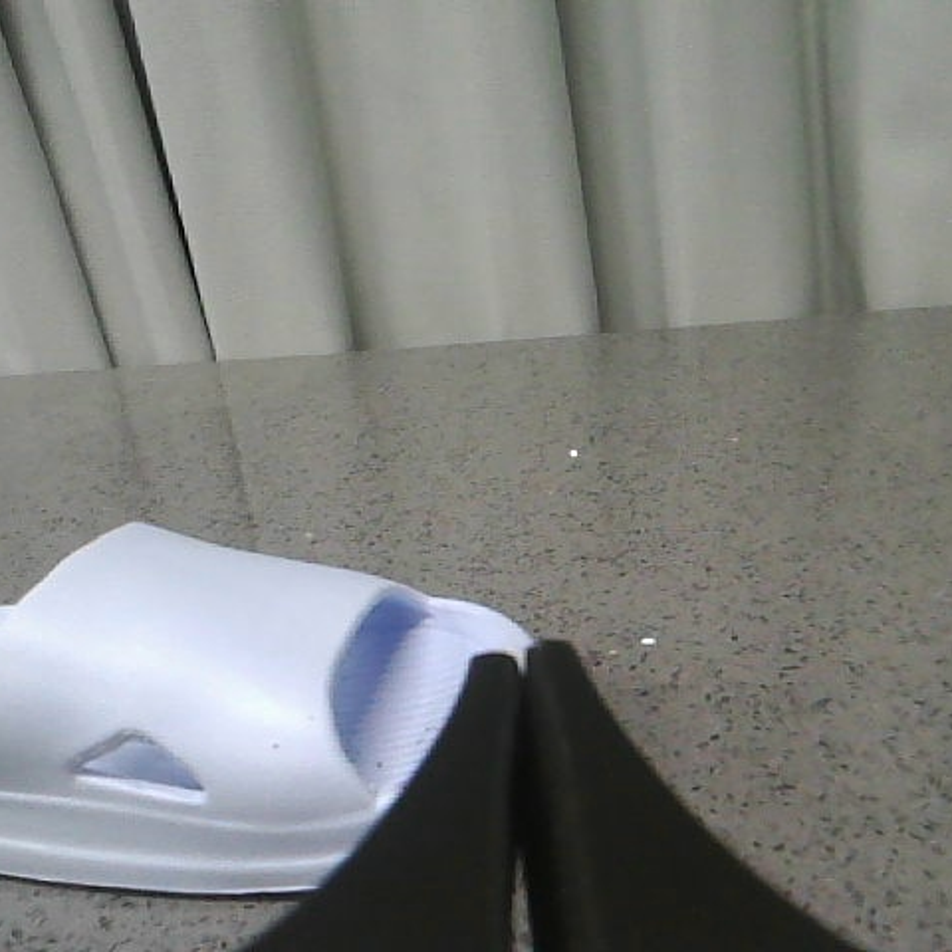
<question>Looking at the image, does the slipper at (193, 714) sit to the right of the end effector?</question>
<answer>no</answer>
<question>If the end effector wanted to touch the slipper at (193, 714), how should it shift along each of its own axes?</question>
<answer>left 0.073 m; down 0.059 m; forward 0.085 m</answer>
